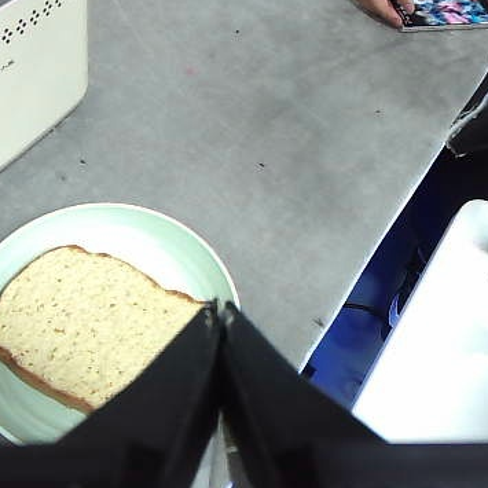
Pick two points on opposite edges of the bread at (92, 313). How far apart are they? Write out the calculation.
True size ≈ 11.2 cm
Edges: (46, 394), (123, 262)
Size in pixels = √((123 − 46)² + (394 − 262)²) = 153 px
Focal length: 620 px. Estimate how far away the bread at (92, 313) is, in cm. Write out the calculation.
Depth = focal length × true size / size in pixels = 620 × 11.2 / 153 = 45.4 cm
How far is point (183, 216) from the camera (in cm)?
53.8
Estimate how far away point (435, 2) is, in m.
0.78
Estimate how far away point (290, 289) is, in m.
0.51
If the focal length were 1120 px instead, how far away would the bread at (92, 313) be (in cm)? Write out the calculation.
Depth = focal length × true size / size in pixels = 1120 × 11.2 / 153 = 82.0 cm
